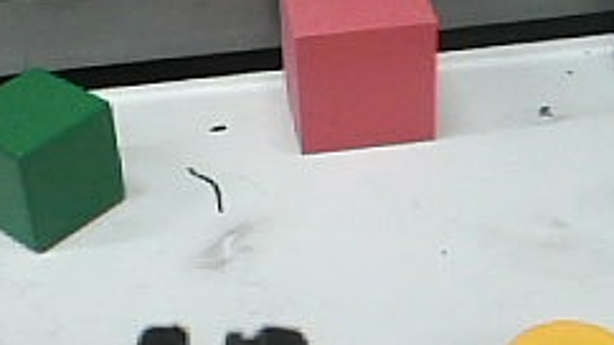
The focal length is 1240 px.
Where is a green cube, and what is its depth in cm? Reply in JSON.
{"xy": [39, 156], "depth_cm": 47.8}
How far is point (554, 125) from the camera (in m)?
0.546
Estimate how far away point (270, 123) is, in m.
0.563
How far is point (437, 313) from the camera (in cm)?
45.5
